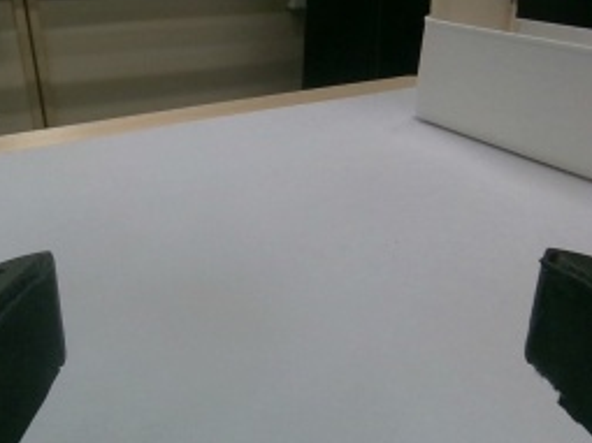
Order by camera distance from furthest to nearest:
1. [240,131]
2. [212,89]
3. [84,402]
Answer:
1. [212,89]
2. [240,131]
3. [84,402]

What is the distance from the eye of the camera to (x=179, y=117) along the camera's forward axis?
53.6cm

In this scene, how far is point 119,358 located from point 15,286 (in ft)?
0.48

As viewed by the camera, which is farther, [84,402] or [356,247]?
[356,247]

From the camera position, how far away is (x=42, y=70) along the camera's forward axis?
136.0 centimetres

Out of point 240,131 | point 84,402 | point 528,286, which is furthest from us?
point 240,131

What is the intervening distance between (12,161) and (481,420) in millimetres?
345

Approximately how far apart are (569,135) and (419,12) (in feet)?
3.48

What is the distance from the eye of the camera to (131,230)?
0.970 feet

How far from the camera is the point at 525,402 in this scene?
21.5 centimetres

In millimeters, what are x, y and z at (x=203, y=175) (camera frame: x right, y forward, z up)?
(-69, 368, 34)

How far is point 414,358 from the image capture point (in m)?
0.23

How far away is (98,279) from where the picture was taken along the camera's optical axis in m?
0.25

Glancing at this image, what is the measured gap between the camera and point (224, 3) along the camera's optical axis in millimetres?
1643

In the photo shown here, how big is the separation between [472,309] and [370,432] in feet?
0.33

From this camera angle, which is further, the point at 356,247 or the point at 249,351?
the point at 356,247

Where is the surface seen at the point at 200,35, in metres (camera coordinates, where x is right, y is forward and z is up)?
(-0.314, 1.640, 0.605)

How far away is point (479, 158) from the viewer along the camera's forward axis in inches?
17.52

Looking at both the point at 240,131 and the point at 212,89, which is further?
the point at 212,89

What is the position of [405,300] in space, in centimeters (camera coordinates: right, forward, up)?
(5.5, 26.5, -4.1)

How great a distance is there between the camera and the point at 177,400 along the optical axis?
0.19 meters

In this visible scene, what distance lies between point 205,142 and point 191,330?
0.22m

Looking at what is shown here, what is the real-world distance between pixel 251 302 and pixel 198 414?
0.07 meters
